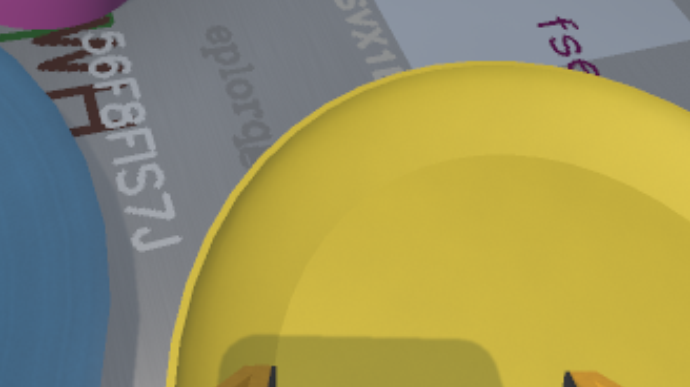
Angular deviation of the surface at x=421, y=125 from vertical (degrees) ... 60
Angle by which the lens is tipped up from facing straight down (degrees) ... 33
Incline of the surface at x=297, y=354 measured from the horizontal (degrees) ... 0
